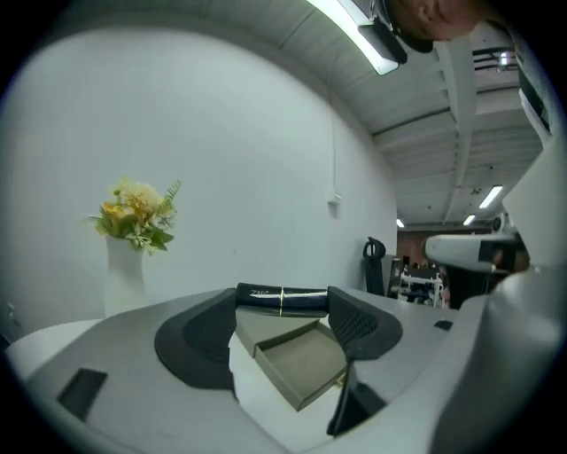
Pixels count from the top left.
Out of the slim dark makeup tube seen at (282, 300) and the spot at pixel (362, 146), closest to the camera is the slim dark makeup tube seen at (282, 300).
From where the picture was taken, the spot at pixel (240, 194) is about 48.2 cm away.
Between the spot at pixel (283, 133) and the spot at pixel (335, 123), the lens is nearest to the spot at pixel (283, 133).
The front-to-back separation from the spot at pixel (351, 206) back to the spot at pixel (381, 118) is 24.4 cm.
